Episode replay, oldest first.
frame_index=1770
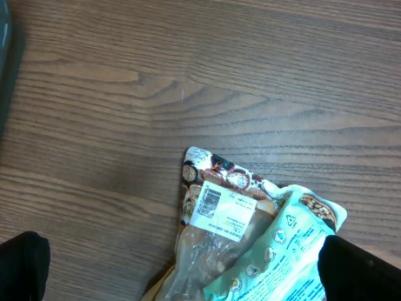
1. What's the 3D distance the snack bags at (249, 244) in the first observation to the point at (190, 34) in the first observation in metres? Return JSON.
{"value_m": 0.209}
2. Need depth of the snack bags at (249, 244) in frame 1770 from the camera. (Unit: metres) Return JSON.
{"value_m": 0.244}
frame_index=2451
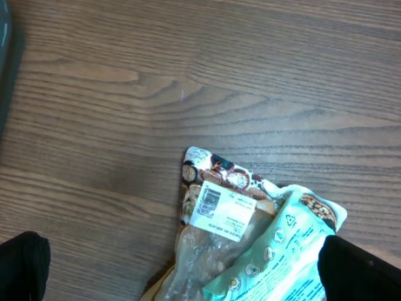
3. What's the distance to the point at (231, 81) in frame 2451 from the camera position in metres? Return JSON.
{"value_m": 0.284}
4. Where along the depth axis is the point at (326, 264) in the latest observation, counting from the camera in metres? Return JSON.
{"value_m": 0.095}
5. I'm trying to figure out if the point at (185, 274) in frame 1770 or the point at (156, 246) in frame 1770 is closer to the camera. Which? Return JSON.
{"value": "point at (185, 274) in frame 1770"}
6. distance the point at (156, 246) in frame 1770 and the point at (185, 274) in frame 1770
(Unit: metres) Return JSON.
{"value_m": 0.048}
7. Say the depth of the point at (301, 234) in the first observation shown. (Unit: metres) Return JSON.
{"value_m": 0.241}
